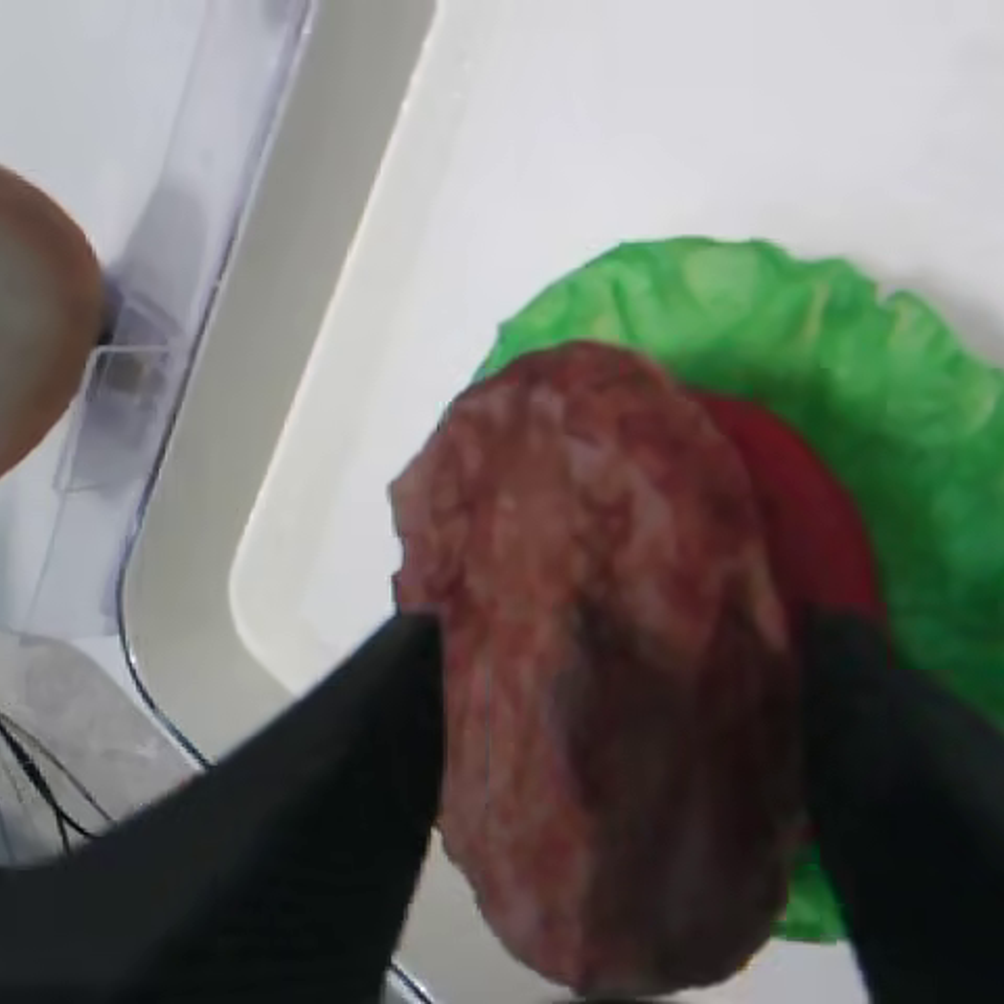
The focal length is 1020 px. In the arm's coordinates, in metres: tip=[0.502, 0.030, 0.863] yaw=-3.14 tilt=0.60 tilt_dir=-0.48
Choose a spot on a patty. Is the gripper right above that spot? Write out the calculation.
Patty: at (597, 733)
Where the gripper would land: (621, 679)
Offset right in the picture ≈ 0.004 m
Offset up in the picture ≈ -0.002 m
Picture right, in the arm's axes = (cos(yaw), sin(yaw)) = (cos(-3.14), sin(-3.14)) = (-1.000, -0.002)
Picture up, in the arm's axes = (-sin(yaw), cos(yaw)) = (0.002, -1.000)
Move = offset right × picture right + offset up × picture up = 0.004 × (-1.000, -0.002) + (-0.002) × (0.002, -1.000) = (-0.004, 0.002) m
Goal = tip + move = (0.502, 0.030) + (-0.004, 0.002) = (0.498, 0.032) m
Distance to move = √((-0.004)² + 0.002²) = 0.004 m
Lined up (within 0.02 m)? 0.004 < 0.02, so yes
